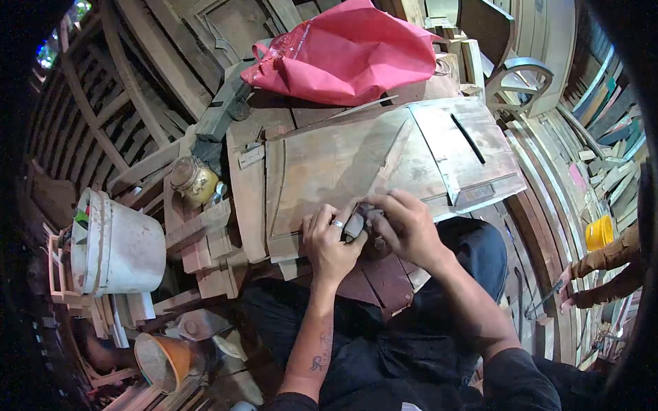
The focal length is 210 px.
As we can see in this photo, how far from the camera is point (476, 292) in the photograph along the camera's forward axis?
0.26 metres

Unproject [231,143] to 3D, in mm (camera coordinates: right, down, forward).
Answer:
(-258, -166, 512)

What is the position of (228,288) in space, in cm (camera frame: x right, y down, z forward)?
(-30.9, 25.5, 56.8)

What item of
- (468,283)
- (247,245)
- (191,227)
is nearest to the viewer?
(468,283)

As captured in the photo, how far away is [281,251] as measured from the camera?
39.6 cm

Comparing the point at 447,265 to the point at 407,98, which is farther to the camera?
the point at 407,98

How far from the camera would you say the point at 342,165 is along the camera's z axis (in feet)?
1.34

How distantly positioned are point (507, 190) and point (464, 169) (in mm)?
119

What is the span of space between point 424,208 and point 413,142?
18.2 centimetres

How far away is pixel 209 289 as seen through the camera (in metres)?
0.56

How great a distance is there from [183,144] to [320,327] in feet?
2.71

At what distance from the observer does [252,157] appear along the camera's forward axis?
1.568 ft

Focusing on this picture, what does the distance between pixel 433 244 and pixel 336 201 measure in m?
0.19

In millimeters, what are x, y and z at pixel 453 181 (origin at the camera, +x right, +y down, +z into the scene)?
(241, -48, 362)

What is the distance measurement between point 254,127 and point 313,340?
51.7cm

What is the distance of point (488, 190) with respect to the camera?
344 millimetres

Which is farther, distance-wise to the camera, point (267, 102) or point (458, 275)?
point (267, 102)

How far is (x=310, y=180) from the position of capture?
1.361 ft

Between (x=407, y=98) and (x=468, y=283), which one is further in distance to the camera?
(x=407, y=98)

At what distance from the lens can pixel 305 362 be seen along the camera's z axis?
31.8 cm

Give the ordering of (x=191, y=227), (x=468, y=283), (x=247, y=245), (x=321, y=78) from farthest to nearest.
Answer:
(x=191, y=227)
(x=247, y=245)
(x=321, y=78)
(x=468, y=283)

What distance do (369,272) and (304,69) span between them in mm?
897

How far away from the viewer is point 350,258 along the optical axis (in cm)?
33.5
